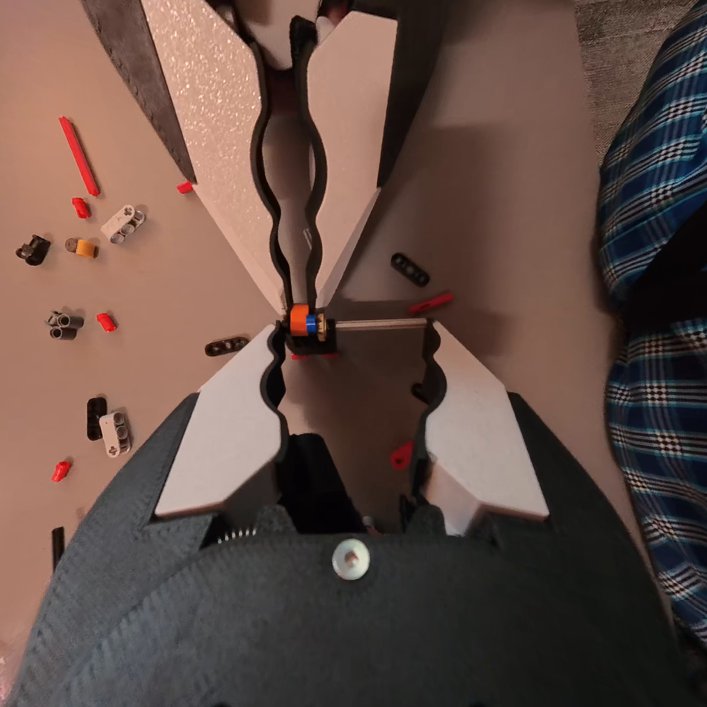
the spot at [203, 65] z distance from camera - 0.079 meters
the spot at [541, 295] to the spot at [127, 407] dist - 0.234 meters
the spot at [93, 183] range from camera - 0.165 meters
